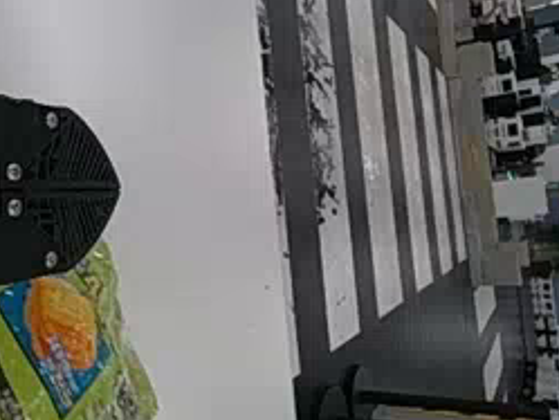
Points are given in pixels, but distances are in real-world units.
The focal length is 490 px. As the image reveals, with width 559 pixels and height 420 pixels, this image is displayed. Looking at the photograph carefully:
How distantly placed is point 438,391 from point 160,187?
4332 millimetres

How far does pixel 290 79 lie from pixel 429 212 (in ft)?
8.680

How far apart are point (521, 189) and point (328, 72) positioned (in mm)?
6408

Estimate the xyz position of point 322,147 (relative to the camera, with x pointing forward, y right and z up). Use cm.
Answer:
(254.1, 22.0, 33.0)

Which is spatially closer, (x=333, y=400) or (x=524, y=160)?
(x=333, y=400)

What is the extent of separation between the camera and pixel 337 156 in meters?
2.716

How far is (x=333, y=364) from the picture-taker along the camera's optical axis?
242.8 centimetres

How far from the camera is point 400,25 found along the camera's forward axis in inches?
169.42

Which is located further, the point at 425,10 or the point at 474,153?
the point at 474,153

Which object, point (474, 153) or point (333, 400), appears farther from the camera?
point (474, 153)

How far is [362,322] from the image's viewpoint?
2.823m

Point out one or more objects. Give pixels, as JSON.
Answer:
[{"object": "green bag", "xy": [117, 367]}]

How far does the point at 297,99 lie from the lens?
92.14 inches

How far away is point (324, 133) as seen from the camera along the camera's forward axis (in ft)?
8.455

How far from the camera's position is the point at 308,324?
87.72 inches

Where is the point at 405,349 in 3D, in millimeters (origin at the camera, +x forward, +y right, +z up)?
(3459, 869, -963)

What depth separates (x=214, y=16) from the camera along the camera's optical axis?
1.531ft

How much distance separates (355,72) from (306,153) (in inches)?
40.87
